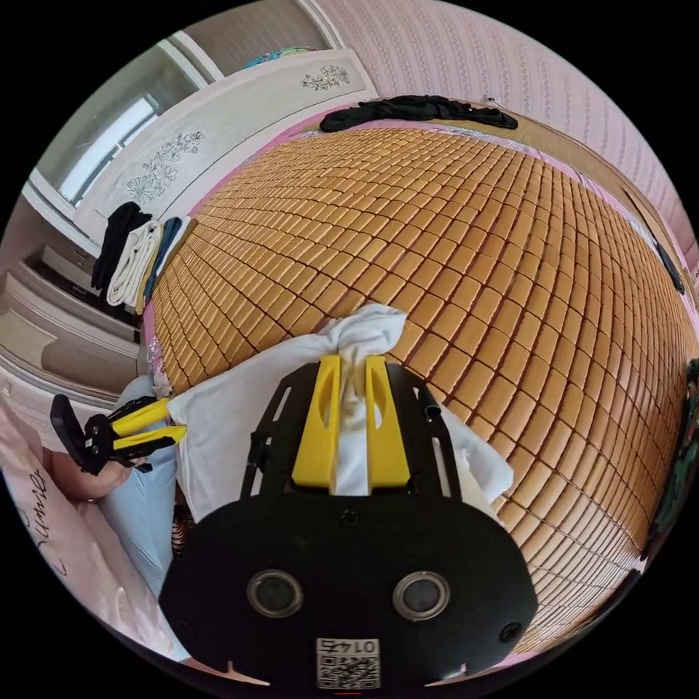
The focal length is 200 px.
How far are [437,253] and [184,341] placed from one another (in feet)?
1.208

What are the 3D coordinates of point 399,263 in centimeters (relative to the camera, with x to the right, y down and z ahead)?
(4.8, -9.3, 19.1)

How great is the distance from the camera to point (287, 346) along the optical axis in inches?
7.12

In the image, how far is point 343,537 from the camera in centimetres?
3.8

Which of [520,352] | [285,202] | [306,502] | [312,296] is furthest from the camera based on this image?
[285,202]

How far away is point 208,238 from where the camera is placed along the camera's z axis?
1.189 ft

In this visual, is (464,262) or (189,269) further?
(189,269)

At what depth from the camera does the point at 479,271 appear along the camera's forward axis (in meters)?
0.166

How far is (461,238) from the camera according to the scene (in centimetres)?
18.1

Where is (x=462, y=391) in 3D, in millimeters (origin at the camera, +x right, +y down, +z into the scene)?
(85, 26, 141)

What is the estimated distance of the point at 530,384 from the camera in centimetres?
12.5

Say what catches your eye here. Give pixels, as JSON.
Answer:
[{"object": "white short sleeve", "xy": [240, 415]}]

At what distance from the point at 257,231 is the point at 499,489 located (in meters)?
0.448

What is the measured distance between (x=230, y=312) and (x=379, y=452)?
25.8 cm

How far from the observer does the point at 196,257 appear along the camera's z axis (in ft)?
1.140

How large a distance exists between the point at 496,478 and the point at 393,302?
0.167m

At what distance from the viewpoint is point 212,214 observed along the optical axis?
0.431 meters

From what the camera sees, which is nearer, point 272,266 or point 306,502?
point 306,502
